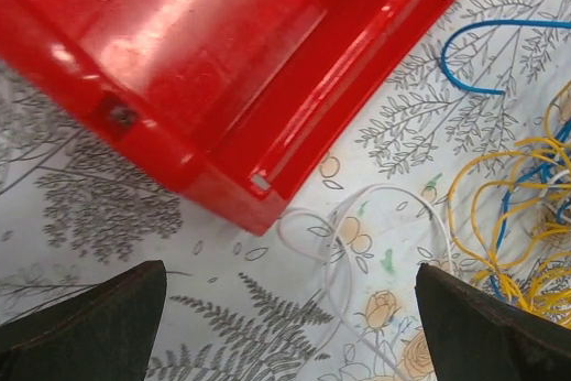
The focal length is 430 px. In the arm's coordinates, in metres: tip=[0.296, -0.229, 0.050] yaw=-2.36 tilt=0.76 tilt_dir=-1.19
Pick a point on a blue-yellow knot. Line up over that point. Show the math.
Blue-yellow knot: at (568, 206)
Where the gripper would land: (266, 252)
Offset right in the picture ≈ 0.151 m
Offset up in the picture ≈ 0.013 m
Picture right, in the arm's axes = (cos(yaw), sin(yaw)) = (cos(-2.36), sin(-2.36)) = (-0.710, -0.704)
Picture up, in the arm's axes = (-sin(yaw), cos(yaw)) = (0.704, -0.710)
Move = offset right · picture right + offset up · picture up = 0.151 · (-0.710, -0.704) + 0.013 · (0.704, -0.710) = (-0.098, -0.116) m
Target = tip + move = (0.296, -0.229) + (-0.098, -0.116) = (0.198, -0.345) m
Length of the move = √((-0.098)² + (-0.116)²) = 0.152 m
Lined up already (within 0.02 m)? 0.152 ≥ 0.02, so no
